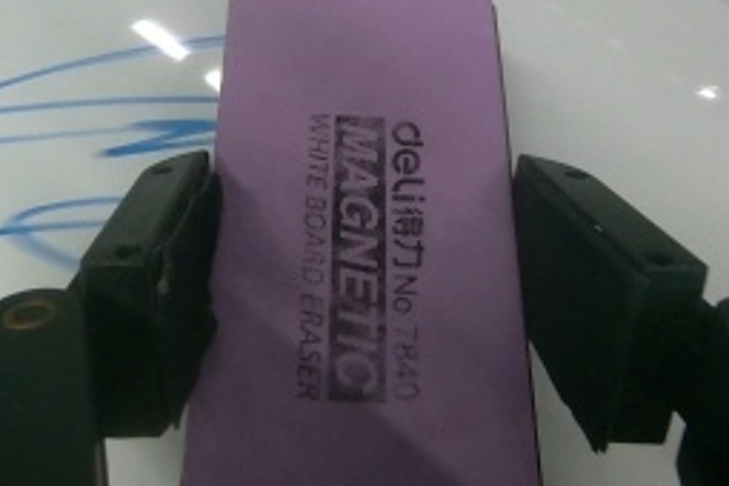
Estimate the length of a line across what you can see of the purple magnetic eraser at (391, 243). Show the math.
Real span ~ 4.1 cm
Endpoints: (218, 243), (513, 243)
Apparent span = 513 - 218 = 295 px
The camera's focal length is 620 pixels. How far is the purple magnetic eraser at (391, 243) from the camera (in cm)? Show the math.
Distance = focal length * real span / apparent span = 620 * 4.1 / 295 = 8.6 cm
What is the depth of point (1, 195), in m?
0.130
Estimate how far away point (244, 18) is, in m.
0.099
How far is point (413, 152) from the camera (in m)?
0.090
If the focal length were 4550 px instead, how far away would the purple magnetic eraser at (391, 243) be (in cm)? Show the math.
Distance = focal length * real span / apparent span = 4550 * 4.1 / 295 = 63.2 cm
